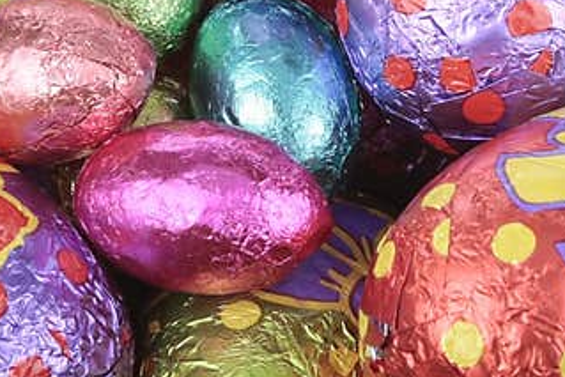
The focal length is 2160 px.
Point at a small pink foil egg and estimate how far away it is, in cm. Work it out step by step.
Position in the image: (201, 207)
Opposite edges: (75, 192), (332, 223)
Size in pixels = sqrt((332 - 75)**2 + (223 - 192)**2) = 259 px
True size ~ 3.5 cm
Distance from the camera = focal length * true size / size in pixels = 2160 * 3.5 / 259 = 29.2 cm
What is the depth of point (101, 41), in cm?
29.9
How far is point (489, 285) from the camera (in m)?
0.27
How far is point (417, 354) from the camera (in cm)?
27.5
